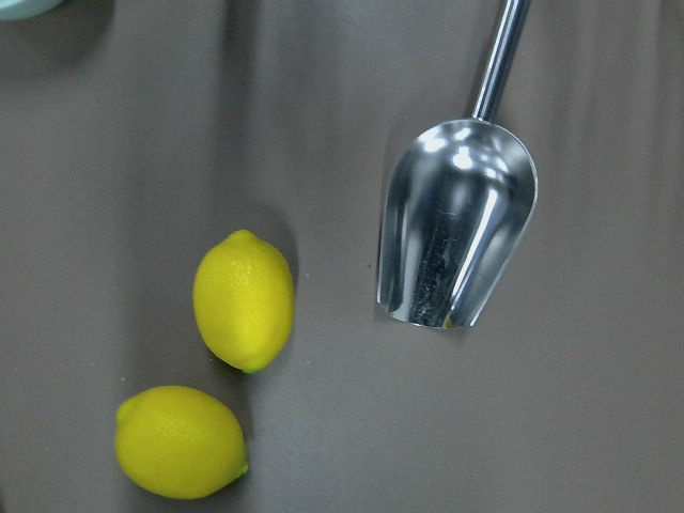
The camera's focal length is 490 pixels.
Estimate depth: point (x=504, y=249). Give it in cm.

Close to 33.3 cm.

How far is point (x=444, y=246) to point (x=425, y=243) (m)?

About 0.012 m.

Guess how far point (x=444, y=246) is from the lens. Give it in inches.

Looks like 13.3 in.

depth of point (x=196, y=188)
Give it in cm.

Roughly 35.5 cm from the viewpoint.

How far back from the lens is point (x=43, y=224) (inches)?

Close to 13.9 in.

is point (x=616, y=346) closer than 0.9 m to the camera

yes

